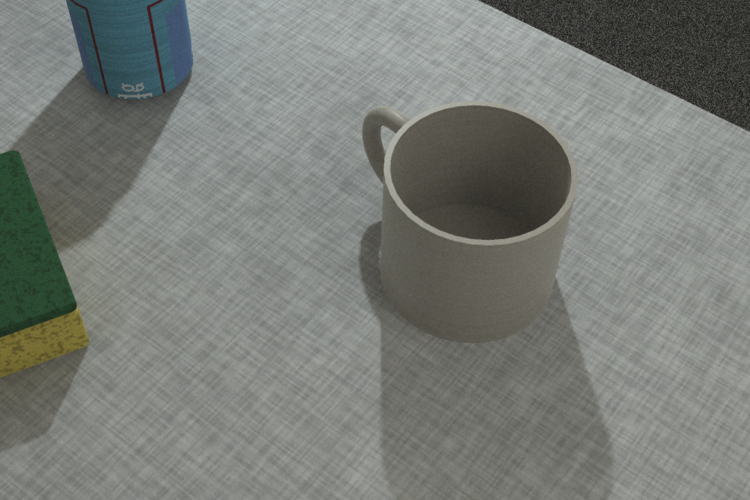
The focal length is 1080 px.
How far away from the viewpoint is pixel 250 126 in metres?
0.63

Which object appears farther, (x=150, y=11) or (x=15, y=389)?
(x=150, y=11)

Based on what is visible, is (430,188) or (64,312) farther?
(430,188)

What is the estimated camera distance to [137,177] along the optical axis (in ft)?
1.98

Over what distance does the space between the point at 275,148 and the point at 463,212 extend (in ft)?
0.38

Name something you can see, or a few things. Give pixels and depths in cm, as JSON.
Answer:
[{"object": "mug", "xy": [471, 197], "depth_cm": 58.6}]

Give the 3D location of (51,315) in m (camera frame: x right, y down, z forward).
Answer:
(-0.151, 0.030, 0.504)

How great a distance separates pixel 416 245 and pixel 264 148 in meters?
0.16

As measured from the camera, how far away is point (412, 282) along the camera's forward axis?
52.0 cm

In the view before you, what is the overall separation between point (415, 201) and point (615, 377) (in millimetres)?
138

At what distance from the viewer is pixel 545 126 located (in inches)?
20.63

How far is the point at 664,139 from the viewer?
0.63 m

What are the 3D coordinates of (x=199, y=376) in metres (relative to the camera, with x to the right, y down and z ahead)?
(-0.085, 0.062, 0.526)

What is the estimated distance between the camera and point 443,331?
21.11 inches

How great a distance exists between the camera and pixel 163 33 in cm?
60.8

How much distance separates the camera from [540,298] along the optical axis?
0.54 m

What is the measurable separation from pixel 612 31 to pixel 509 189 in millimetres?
1617

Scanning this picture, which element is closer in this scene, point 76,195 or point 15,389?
point 15,389
